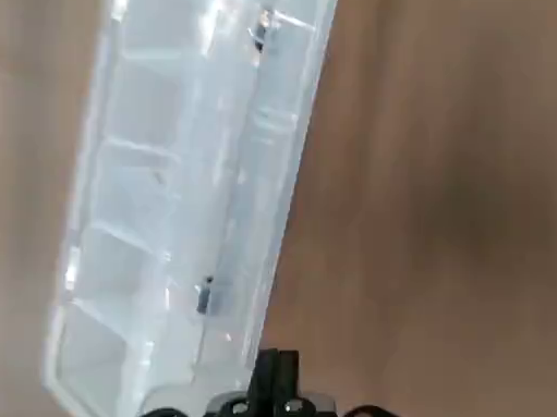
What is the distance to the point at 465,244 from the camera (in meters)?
0.22

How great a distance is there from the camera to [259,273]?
0.688ft

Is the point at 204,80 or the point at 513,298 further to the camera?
the point at 204,80

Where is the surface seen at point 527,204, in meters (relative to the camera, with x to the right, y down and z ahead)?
(0.123, -0.002, 0.202)

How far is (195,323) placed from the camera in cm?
23.0

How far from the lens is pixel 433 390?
0.22 metres

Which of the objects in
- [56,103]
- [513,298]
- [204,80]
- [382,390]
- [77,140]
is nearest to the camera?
[513,298]

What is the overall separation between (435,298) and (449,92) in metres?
0.12

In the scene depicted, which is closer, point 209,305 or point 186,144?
point 209,305

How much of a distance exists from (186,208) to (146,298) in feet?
0.22

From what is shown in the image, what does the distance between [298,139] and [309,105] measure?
18 millimetres

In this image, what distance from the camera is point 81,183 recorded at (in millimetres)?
330

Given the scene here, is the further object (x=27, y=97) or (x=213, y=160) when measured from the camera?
(x=27, y=97)

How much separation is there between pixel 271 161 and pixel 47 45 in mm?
549

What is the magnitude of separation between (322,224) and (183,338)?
4.29 inches

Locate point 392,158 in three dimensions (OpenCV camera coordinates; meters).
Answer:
(0.067, -0.029, 0.246)

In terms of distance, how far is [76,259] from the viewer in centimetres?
31.0

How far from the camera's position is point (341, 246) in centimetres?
26.4

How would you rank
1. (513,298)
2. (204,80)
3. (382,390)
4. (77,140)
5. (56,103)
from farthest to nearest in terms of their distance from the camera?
(56,103)
(77,140)
(204,80)
(382,390)
(513,298)

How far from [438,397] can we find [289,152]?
155 millimetres

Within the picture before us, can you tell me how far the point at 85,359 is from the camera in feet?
0.95

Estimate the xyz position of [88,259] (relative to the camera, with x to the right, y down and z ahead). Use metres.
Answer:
(-0.136, 0.037, 0.309)

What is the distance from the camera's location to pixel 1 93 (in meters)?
0.71
